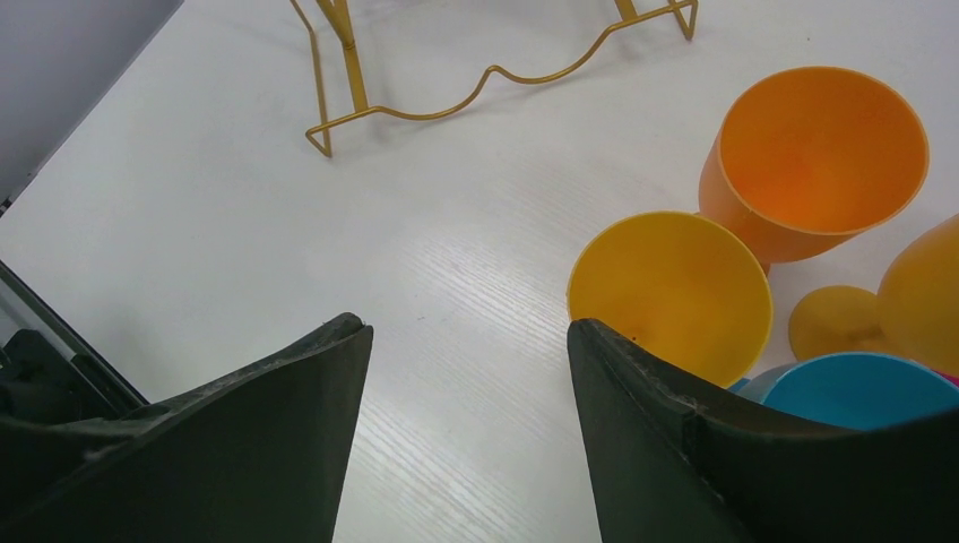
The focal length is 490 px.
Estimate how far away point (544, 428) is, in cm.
35.9
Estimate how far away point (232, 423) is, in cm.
7.2
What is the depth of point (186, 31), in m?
0.54
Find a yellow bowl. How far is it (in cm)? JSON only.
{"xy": [667, 279], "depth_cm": 24.8}
